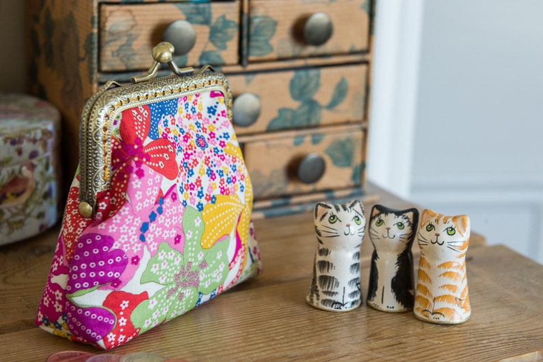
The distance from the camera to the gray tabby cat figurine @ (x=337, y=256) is 41.3 centimeters.
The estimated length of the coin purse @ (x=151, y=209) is 10.9 centimeters.
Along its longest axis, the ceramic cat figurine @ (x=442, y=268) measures 4.2 centimeters.
